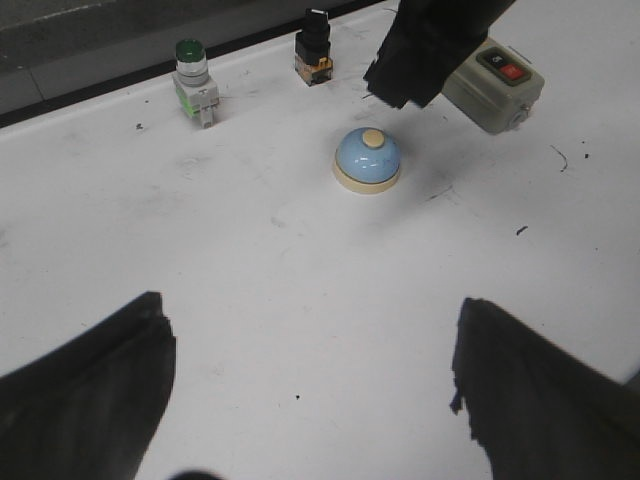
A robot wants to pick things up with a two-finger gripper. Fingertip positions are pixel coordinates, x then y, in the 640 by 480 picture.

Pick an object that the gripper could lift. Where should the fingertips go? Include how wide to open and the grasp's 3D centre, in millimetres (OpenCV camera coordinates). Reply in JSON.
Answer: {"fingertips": [[330, 143], [401, 188]], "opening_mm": 81, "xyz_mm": [41, -49, 454]}

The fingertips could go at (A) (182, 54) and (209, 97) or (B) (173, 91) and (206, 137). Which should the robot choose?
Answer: A

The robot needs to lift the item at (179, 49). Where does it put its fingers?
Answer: [[165, 77], [220, 72]]

